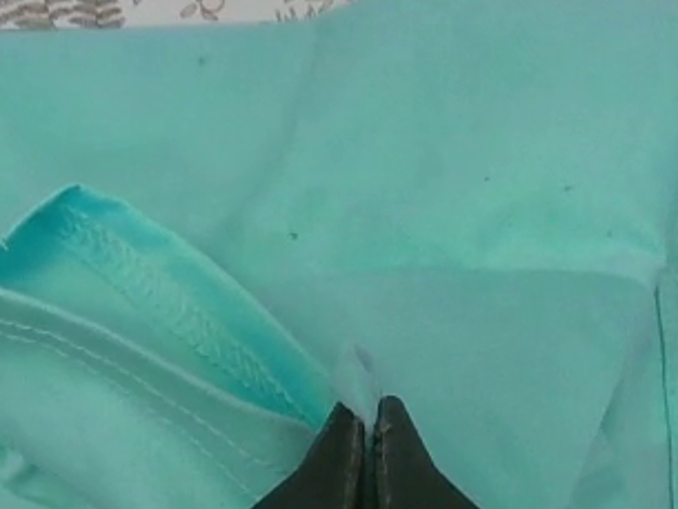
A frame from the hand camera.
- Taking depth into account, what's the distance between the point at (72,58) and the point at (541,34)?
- 14cm
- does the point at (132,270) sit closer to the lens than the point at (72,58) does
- Yes
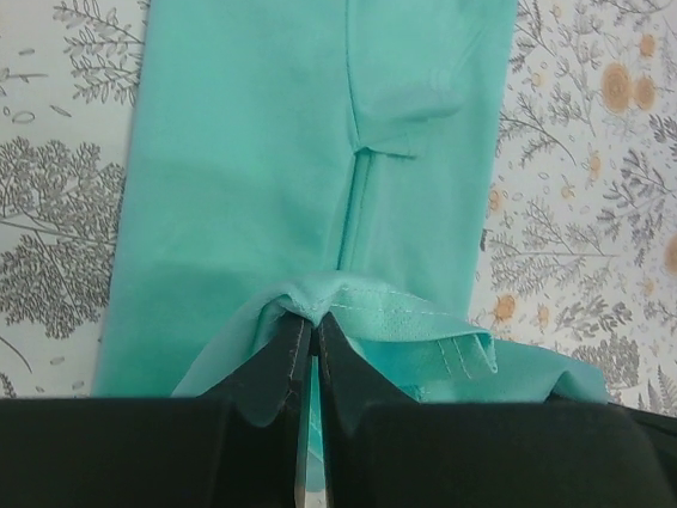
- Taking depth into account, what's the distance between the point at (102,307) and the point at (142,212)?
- 5cm
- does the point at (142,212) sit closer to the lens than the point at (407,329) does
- No
